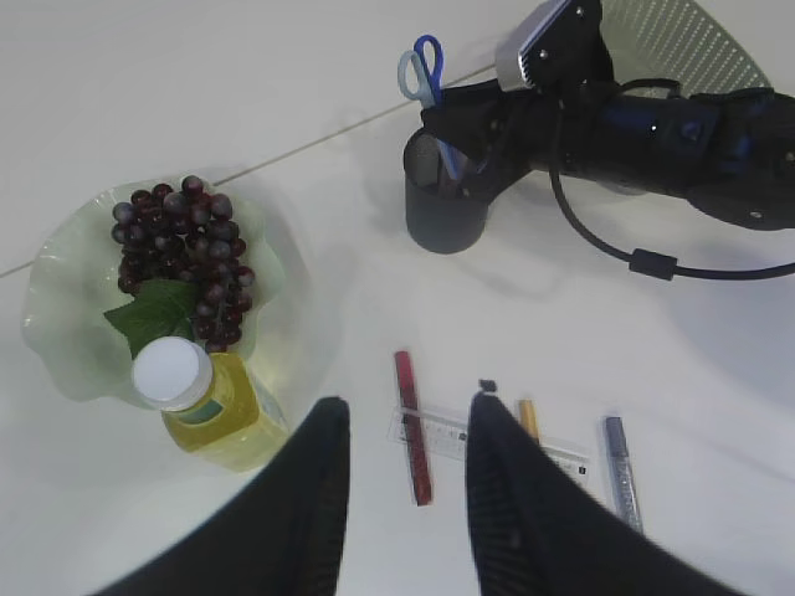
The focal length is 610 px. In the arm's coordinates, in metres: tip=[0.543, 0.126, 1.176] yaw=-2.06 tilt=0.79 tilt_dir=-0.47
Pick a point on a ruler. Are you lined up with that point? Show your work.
Ruler: at (445, 435)
Spot straight below the gripper: (410, 524)
Gap right in the image ≈ 0.030 m
Gap up in the image ≈ 0.071 m
Image right, in the arm's axes = (cos(yaw), sin(yaw)) = (cos(-2.06), sin(-2.06)) = (-0.470, -0.883)
Image up, in the arm's axes = (-sin(yaw), cos(yaw)) = (0.883, -0.470)
Move = gap right × image right + gap up × image up = 0.030 × (-0.470, -0.883) + 0.071 × (0.883, -0.470) = (0.049, -0.060) m
Target = tip + move = (0.543, 0.126) + (0.049, -0.060) = (0.592, 0.066) m
Length of the move = √(0.049² + (-0.060)²) = 0.077 m
Lined up (within 0.02 m)? 0.077 ≥ 0.02, so no
